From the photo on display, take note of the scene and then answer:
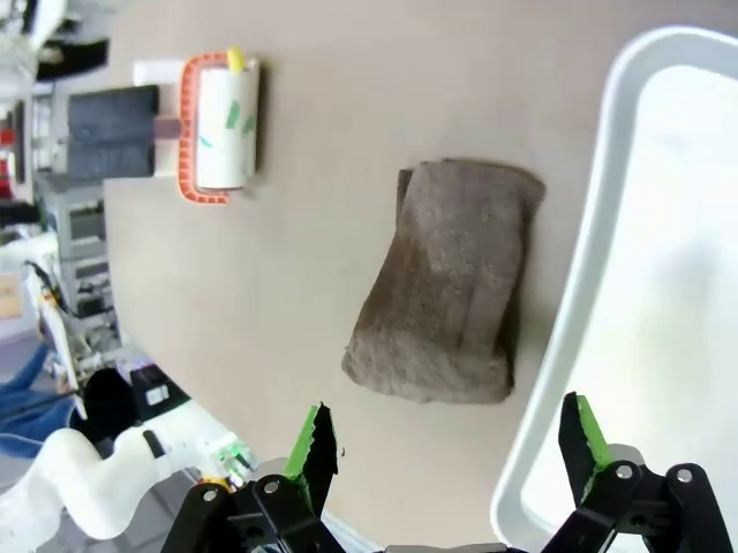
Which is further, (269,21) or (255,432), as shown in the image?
(255,432)

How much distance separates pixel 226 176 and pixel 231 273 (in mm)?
129

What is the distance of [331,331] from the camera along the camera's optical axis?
0.354 m

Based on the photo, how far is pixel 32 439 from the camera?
1561 mm

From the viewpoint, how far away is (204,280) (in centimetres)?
47.1

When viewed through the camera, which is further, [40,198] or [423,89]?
[40,198]

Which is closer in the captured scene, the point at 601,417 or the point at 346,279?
the point at 601,417

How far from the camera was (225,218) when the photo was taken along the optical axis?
416 mm

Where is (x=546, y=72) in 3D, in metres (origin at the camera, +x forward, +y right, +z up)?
(0.200, 0.103, 0.122)

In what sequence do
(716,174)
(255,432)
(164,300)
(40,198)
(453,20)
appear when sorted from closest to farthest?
(716,174) → (453,20) → (255,432) → (164,300) → (40,198)

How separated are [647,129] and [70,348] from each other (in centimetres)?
227.6

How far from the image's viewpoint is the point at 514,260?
228 millimetres

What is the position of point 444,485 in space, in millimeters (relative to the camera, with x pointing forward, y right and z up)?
(316, 67, -162)

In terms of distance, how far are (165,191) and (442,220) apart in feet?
1.314

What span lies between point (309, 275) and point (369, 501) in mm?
228

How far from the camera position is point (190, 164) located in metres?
0.326

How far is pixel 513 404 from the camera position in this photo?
0.860 feet

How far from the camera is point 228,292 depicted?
442mm

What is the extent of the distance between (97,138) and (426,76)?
0.875 feet

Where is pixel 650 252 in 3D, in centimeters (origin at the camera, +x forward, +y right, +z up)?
(18.9, 15.5, 1.9)

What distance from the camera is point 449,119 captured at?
0.805ft

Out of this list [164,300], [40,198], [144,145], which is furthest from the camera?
[40,198]

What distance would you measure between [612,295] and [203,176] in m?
0.314
